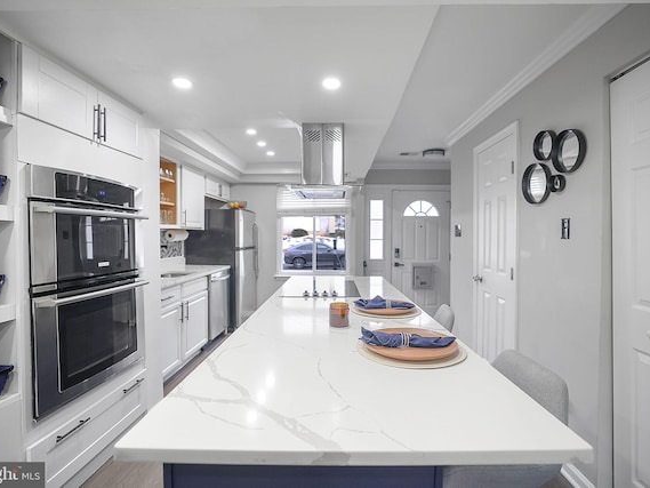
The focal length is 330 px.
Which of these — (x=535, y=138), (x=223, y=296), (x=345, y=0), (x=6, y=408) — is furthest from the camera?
(x=223, y=296)

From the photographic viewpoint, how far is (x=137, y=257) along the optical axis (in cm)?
220

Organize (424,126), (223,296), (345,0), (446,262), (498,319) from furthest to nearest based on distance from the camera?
(446,262) → (223,296) → (424,126) → (498,319) → (345,0)

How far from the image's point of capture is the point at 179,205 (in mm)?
3598

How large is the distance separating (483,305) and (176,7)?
3023mm

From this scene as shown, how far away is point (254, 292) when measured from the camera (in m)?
5.01

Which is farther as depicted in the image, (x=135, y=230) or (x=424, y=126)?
(x=424, y=126)

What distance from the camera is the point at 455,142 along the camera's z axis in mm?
3675

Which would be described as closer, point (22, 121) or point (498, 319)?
point (22, 121)

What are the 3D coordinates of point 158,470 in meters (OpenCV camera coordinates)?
(-0.94, 1.28, 1.88)

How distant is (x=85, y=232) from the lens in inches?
68.6

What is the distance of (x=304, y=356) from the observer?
1.14m

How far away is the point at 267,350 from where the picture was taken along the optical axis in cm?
119

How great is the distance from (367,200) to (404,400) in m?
4.57

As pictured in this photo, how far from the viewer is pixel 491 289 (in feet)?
9.26

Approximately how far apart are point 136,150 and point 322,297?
159 cm

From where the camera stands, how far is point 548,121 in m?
2.02

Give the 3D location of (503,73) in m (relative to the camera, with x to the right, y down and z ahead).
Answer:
(1.23, -1.18, 2.26)

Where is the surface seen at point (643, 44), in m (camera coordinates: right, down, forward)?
(1.36, -0.85, 1.38)

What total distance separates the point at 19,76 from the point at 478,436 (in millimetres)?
2123

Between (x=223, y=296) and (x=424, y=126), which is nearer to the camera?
(x=424, y=126)

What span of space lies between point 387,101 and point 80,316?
2140mm

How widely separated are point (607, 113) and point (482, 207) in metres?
1.44
